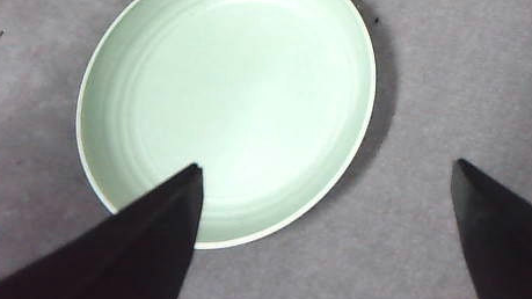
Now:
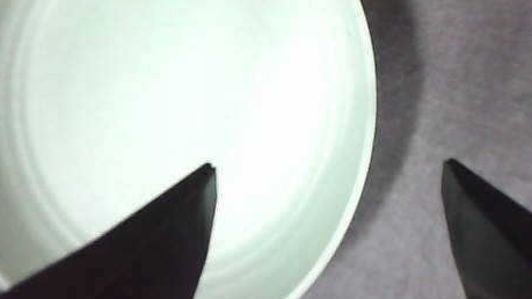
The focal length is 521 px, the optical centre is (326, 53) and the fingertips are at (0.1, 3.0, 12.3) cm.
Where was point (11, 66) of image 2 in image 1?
[127, 80]
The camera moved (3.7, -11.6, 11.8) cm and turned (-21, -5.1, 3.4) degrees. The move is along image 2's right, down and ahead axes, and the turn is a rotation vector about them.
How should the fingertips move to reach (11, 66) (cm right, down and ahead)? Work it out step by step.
Match in image 1: (127, 80)
Lens distortion: small
Corrected for the turn = (127, 80) rotated by (21, 5.1, -3.4) degrees = (167, -104)
Shift in y = -104 - 66 = -170 px
Pixels from centre = -104 - 53 = -157 px
Depth = (focal length * move down - pixels from centre * move ahead) / shift = (521 * (-11.6) - (-157) * 11.8) / (-170) = (-6043.6 - (-1852.6)) / (-170) = -4191 / (-170) = 24.7 cm
Right of the camera = (x - centre x) * depth / focal length = (11 - 326) * 24.7 / 521 = -14.9 cm
Down from the camera = (y - centre y) * depth / focal length = (66 - 53) * 24.7 / 521 = 0.6 cm
From the fingertips = (right, down, depth) - fingertips = (-14.9, 0.6, 24.7) - (0.1, 3.0, 12.3) = (-15.0, -2.4, 12.4) cm
Between the fingers? no
